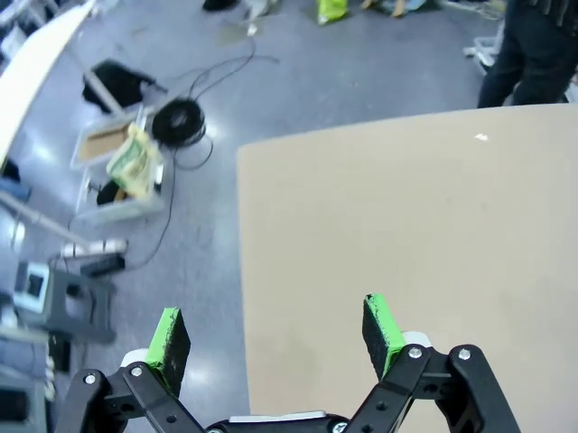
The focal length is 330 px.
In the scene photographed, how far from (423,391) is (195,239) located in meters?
1.546

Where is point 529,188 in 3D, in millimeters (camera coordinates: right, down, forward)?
(390, -54, 427)

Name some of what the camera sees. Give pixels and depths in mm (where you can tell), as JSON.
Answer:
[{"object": "coiled cable", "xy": [178, 118]}, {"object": "stool", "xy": [67, 302]}, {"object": "tan table", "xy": [416, 234], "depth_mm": 439}]

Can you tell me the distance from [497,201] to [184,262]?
138.0cm

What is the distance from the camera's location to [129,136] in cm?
145.7

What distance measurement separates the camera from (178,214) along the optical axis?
1.638 metres

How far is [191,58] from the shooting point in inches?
86.24

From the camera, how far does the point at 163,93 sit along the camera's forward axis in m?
2.081

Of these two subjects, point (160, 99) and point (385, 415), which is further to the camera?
point (160, 99)

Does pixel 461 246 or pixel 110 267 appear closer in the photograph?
pixel 461 246

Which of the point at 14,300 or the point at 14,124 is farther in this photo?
the point at 14,300

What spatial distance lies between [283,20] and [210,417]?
2562 mm

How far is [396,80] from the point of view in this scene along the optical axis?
1705mm

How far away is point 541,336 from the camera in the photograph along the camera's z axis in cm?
33.7

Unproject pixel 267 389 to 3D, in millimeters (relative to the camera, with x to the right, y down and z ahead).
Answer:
(-27, 222, 393)

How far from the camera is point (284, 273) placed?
0.456 metres

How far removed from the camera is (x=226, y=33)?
2.230 meters

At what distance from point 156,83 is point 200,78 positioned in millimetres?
384
